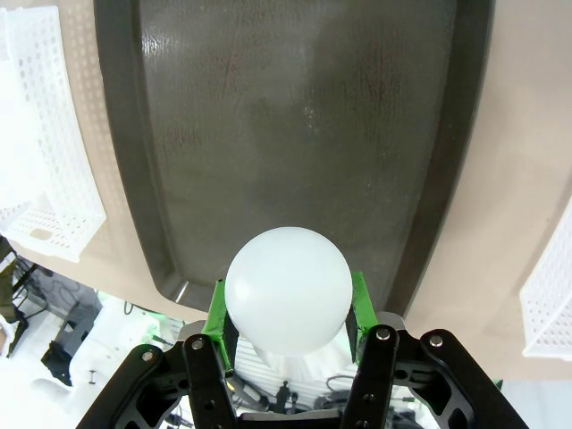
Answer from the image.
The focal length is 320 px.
Question: Hey, which is nearer the camera, the spot at pixel (24,307) or the spot at pixel (432,361)?
Answer: spot at pixel (432,361)

Question: What's the depth to the spot at pixel (243,70)? I need it in cm. Round it. Leave out the unit.
Answer: 22

Question: Looking at this photo, what's the depth of the spot at pixel (307,31)? I need it in cm. Round it. Leave out the unit.
Answer: 19

Question: What's the z-distance of the spot at pixel (534,130) from the camera? I need it in cm. Round it. Leave out the unit.
Answer: 19

Question: Tell me the distance between the camera and the spot at pixel (421,156). I need it in cm. Round it. Leave out the unit.
Answer: 22

Question: depth of the spot at pixel (113,310)
I need it in cm. Round it. Leave out the unit.
Answer: 70

